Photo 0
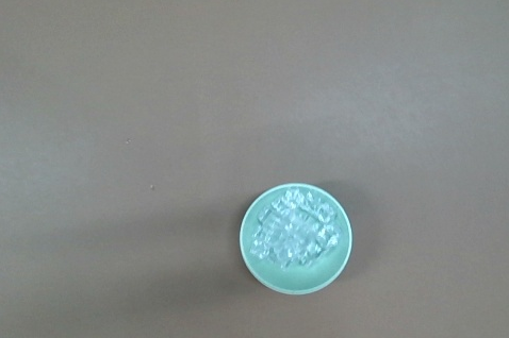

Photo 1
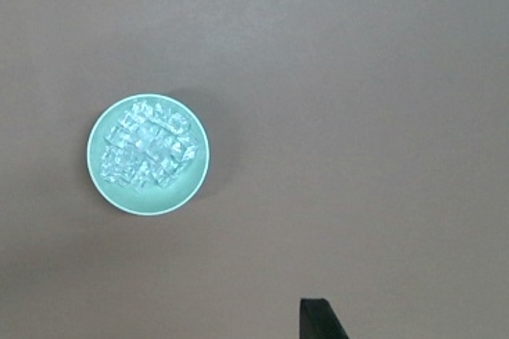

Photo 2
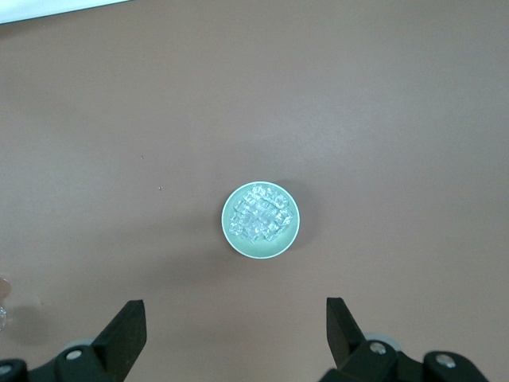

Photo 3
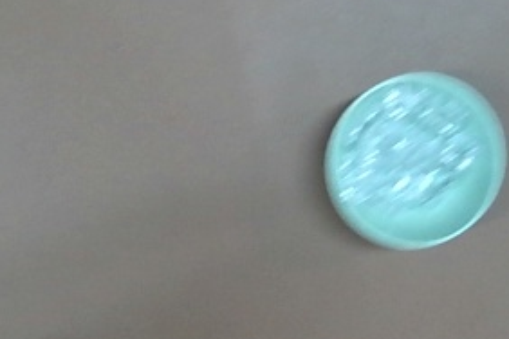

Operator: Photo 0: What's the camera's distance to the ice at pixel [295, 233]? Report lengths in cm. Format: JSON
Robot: {"value_cm": 51.8}
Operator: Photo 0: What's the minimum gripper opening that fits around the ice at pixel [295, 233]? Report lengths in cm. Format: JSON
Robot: {"value_cm": 10.4}
